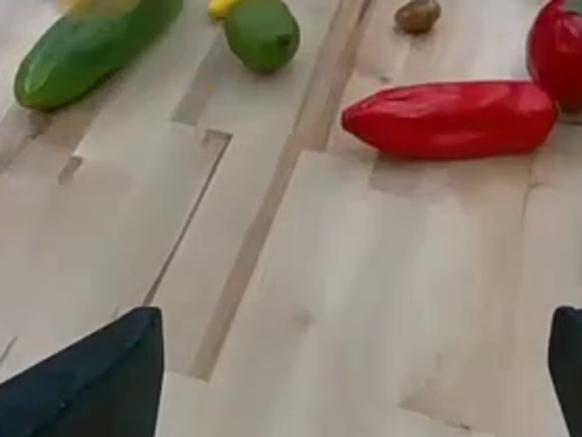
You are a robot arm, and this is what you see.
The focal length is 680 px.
Held up as a printed transparency and seen from its reverse side, which side of the red pepper at (456, 118) would the cucumber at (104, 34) be on, left or right?
=> right
Is the cucumber's pixel x-coordinate greater than half the image width?
=> no
Which side of the red pepper at (456, 118) do I nudge, right or left, so it ends up farther from the middle of the image?
=> left
